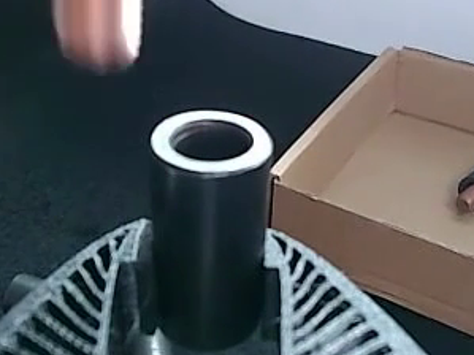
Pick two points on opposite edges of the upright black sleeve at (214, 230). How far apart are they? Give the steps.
True span ≈ 1.9 cm
Edges: (152, 230), (265, 230)
Span in the image = 265 − 152 = 113 px
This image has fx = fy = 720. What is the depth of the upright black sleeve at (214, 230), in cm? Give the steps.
Depth = focal length × true span / span in the image = 720 × 1.9 / 113 = 12.1 cm
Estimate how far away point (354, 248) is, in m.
0.29
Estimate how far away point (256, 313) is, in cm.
12.7
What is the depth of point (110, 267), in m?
0.12
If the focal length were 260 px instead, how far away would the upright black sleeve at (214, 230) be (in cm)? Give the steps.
Depth = focal length × true span / span in the image = 260 × 1.9 / 113 = 4.4 cm
